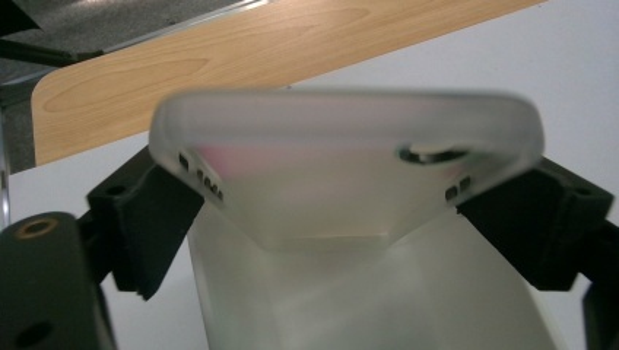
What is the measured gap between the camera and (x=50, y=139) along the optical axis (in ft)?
0.815

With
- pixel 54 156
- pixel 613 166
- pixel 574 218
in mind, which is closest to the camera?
pixel 574 218

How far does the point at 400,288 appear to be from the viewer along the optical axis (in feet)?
0.588

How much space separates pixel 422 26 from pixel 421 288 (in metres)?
0.208

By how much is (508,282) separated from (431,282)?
4.4cm

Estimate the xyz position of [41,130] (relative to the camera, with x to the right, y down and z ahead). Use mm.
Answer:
(-215, -36, 252)

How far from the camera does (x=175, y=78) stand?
25.9 cm

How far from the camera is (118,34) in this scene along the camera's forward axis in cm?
108.5

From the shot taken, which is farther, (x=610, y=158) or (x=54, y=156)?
(x=54, y=156)

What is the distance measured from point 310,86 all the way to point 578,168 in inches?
7.17

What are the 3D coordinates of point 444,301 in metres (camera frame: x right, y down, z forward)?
(0.076, 0.071, 0.178)

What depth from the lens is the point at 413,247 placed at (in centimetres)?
18.6

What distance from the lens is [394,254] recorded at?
185mm

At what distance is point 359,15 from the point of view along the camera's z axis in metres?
0.269

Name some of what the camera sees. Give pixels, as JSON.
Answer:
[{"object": "frosted translucent phone case", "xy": [343, 168]}]

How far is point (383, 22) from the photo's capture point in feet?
0.872

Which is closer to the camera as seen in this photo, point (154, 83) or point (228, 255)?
point (228, 255)

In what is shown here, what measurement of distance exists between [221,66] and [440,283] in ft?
0.742
